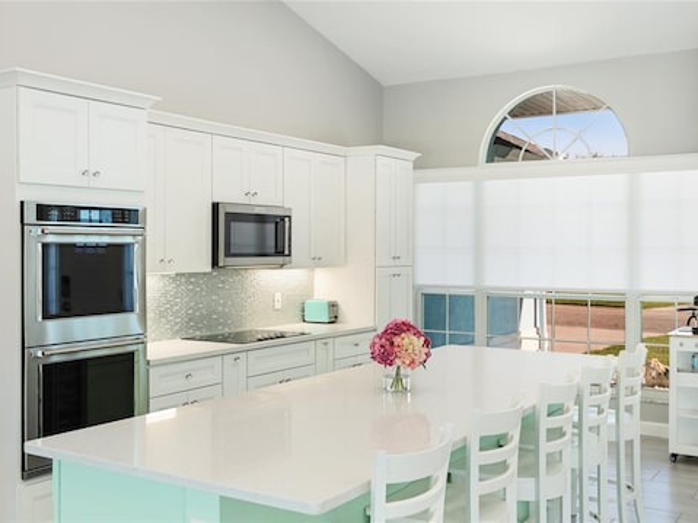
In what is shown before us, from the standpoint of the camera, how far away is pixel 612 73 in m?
6.90

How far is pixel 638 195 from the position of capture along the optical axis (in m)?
6.68

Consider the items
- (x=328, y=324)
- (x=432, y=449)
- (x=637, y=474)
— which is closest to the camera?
(x=432, y=449)

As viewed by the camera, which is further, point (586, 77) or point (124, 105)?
point (586, 77)

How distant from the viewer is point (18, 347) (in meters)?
4.00

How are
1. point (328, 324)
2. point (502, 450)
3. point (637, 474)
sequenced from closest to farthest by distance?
point (502, 450) < point (637, 474) < point (328, 324)

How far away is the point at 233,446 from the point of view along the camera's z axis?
2.68m

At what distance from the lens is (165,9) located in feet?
18.6

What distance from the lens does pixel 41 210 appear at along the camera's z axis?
13.3ft

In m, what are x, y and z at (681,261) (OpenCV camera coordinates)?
(2.69, 0.00, 6.50)

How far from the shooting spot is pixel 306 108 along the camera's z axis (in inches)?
279

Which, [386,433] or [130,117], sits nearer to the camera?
[386,433]

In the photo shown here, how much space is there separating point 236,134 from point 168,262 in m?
1.12

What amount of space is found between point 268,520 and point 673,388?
4.40m

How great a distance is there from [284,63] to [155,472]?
5025 millimetres

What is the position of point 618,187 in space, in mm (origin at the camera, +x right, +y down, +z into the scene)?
(2282, -629, 6786)

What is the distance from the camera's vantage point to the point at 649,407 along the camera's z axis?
6777 millimetres

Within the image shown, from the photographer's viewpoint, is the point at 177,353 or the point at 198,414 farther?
the point at 177,353

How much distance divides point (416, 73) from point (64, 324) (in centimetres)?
467

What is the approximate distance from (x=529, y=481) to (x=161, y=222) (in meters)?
2.96

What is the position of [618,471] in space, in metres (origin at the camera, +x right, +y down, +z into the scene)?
(1.41, 1.10, 4.19)

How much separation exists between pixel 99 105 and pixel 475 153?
406cm

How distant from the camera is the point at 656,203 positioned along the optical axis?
21.7 feet
